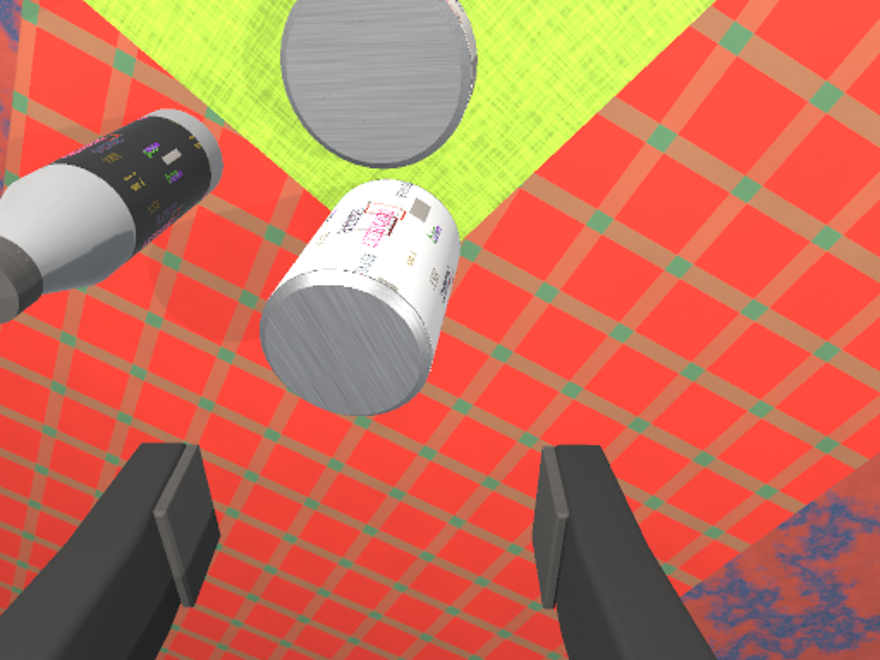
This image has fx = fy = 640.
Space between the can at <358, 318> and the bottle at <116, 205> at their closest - 0.064 m
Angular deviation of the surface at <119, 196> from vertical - 0°
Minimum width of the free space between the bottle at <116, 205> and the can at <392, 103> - 0.062 m
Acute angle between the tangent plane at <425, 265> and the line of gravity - 0°
